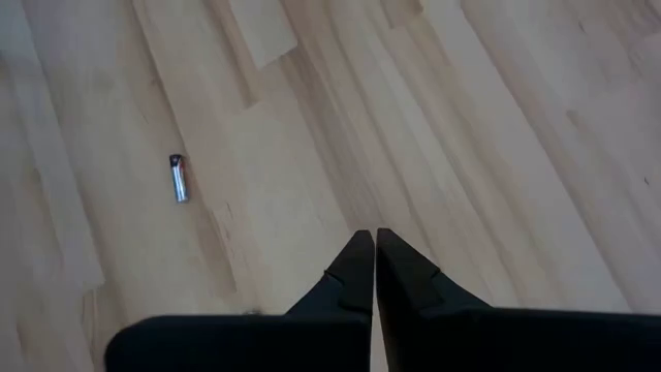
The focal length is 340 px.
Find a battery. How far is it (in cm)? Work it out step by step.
Location: (178, 166)
Endpoints: (176, 154), (182, 202)
Size in the image = √((182 − 176)² + (202 − 154)²) = 48 px
Real size ≈ 4.4 cm
Distance = focal length × real size / size in the image = 340 × 4.4 / 48 = 31.2 cm
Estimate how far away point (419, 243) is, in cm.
24.3
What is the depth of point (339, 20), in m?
0.27
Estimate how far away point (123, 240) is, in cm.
32.4
